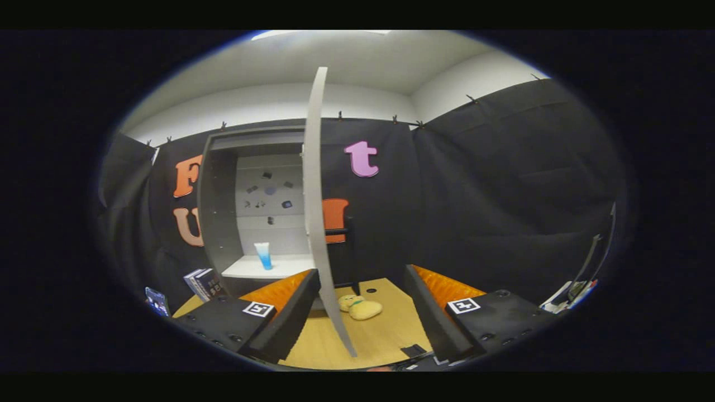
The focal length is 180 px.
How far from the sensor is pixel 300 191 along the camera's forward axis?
0.89 m

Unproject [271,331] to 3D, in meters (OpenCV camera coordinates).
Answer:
(-0.041, 0.065, 0.057)

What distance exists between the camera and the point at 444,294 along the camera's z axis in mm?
94

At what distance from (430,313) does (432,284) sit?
1.34 inches

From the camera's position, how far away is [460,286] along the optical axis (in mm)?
98

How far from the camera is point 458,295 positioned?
8.9 cm

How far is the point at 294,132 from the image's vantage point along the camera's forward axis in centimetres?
66.8

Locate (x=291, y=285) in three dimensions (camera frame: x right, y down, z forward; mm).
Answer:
(-49, 63, 113)

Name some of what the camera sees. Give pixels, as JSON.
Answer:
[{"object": "cabinet door", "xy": [315, 212]}, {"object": "white shelf", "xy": [246, 268]}, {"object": "yellow plush toy", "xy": [359, 306]}, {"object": "wooden table", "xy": [385, 335]}]

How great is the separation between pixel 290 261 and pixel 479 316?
848mm

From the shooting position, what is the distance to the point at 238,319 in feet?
0.18

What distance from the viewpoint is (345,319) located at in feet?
2.08

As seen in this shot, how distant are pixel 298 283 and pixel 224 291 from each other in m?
0.72

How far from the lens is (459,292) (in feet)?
0.30
